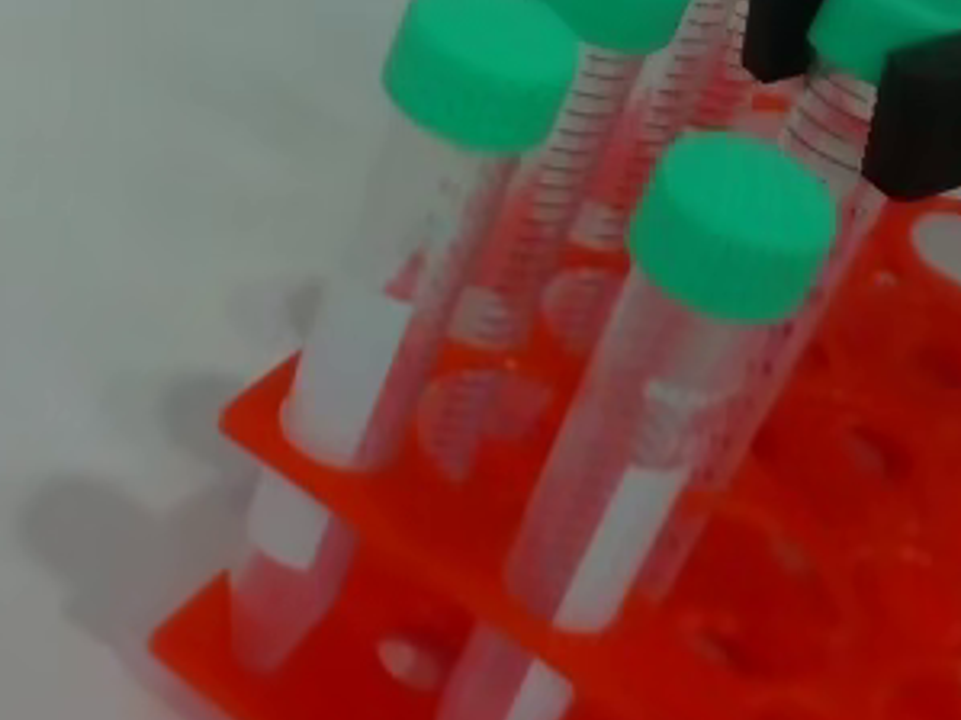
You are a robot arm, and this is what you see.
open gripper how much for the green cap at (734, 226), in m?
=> 0.019
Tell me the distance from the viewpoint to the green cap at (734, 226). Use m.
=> 0.201
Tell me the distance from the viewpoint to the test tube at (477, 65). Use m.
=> 0.209
